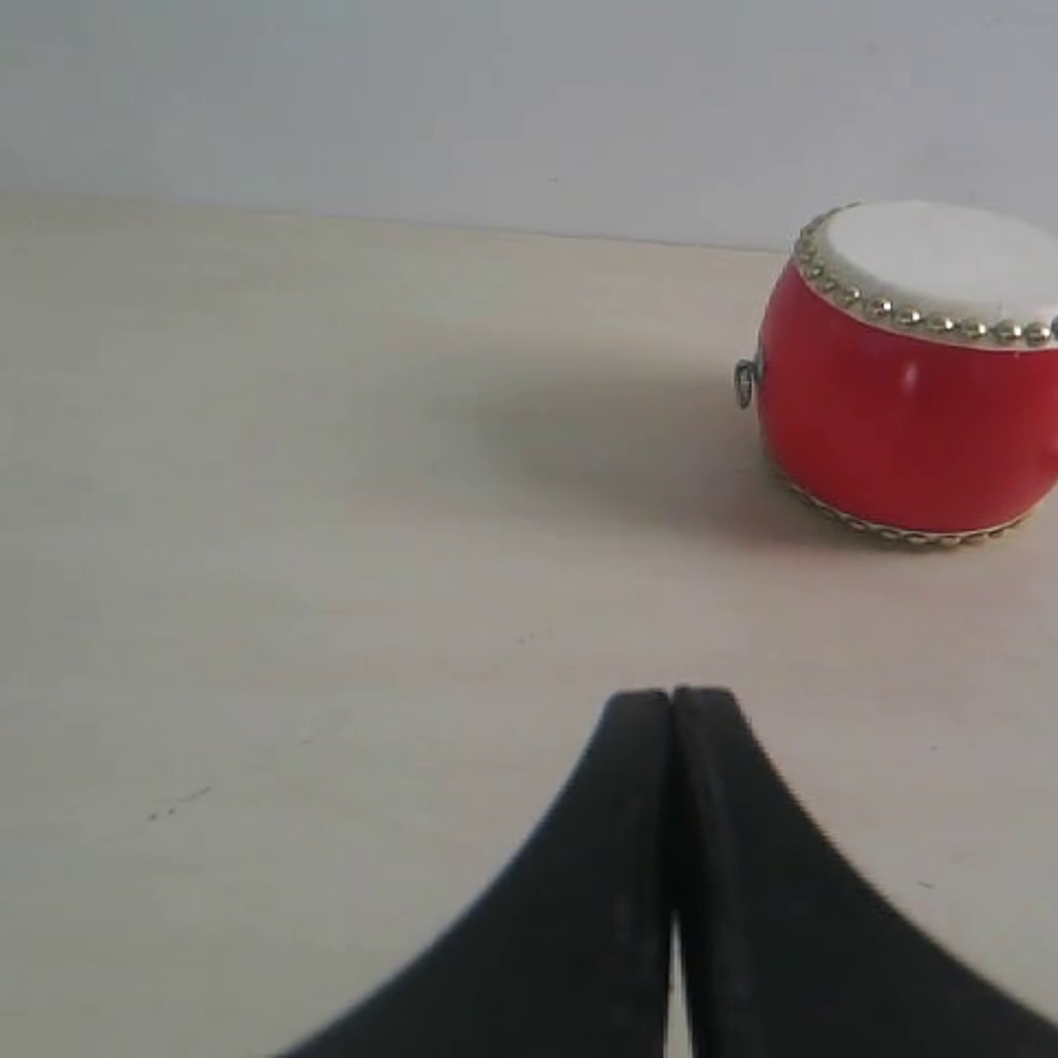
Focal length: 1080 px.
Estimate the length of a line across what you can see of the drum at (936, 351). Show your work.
Actual size ~ 14.2 cm
Opposite edges: (852, 526), (1002, 216)
Apparent size = sqrt((1002 - 852)**2 + (526 - 216)**2) = 344 px
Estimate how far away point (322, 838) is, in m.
0.306
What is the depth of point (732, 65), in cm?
61.0
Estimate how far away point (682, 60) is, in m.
0.609
